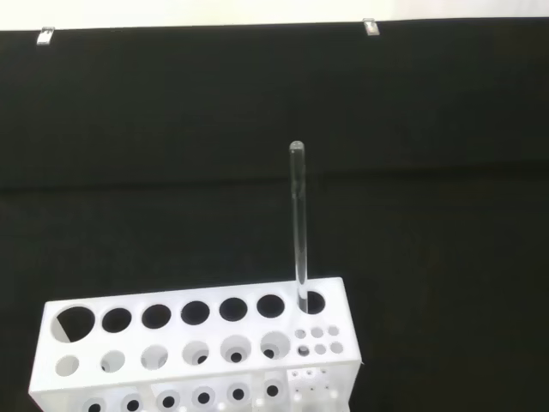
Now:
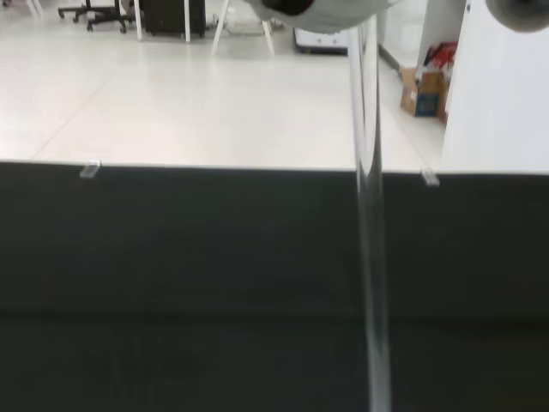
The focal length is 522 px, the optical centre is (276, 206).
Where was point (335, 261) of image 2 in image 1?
[281, 125]
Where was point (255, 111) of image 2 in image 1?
out of view
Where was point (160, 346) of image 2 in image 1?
[141, 212]
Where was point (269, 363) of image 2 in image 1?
[229, 220]
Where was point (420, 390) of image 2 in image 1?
[342, 233]
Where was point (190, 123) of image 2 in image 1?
out of view
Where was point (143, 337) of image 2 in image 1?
[126, 205]
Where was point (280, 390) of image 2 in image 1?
[238, 241]
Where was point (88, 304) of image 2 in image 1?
[75, 178]
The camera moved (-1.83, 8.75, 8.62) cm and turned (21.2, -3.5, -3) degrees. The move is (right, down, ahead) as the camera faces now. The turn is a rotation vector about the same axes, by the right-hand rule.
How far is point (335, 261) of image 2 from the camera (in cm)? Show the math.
In image 1: (281, 125)
Lens distortion: small
With the camera's turn undone = (281, 125) rotated by (-21.2, 3.5, 3) degrees = (313, 322)
Shift in y = 322 - 261 = 61 px
Pixels from centre = 322 - 206 = 116 px
Depth = (focal length * move down - pixels from centre * move ahead) / shift = (522 * 8.75 - 116 * 8.62) / 61 = (4567.5 - 999.92) / 61 = 3567.58 / 61 = 58.5 cm
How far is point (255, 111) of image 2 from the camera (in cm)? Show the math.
In image 1: out of view, so can't triangulate
Depth: about 294.4 cm
